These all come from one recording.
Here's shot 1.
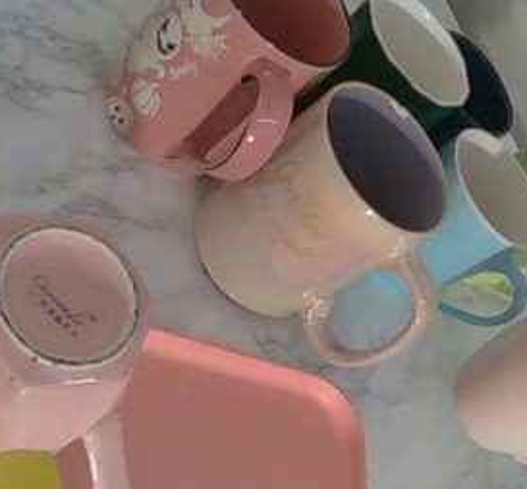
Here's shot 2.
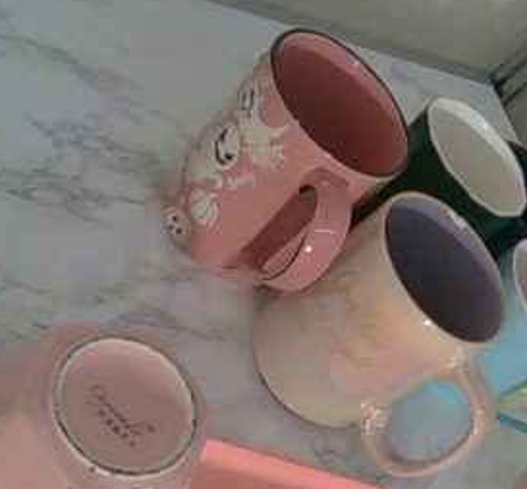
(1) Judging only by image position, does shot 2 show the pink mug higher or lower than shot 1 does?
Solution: lower
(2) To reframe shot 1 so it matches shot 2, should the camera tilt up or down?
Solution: up
